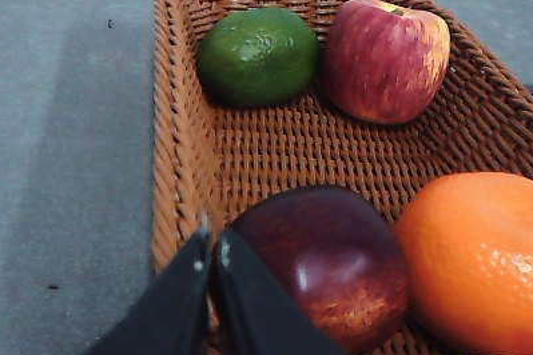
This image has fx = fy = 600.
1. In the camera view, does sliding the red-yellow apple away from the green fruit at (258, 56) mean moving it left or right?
right
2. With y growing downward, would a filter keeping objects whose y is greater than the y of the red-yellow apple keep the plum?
yes
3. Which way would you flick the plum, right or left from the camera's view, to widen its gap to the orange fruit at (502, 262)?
left
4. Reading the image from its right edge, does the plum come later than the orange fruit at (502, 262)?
yes
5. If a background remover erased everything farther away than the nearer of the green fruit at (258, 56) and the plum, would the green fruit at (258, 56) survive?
no
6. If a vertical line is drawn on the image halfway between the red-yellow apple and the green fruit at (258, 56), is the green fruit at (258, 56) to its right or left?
left
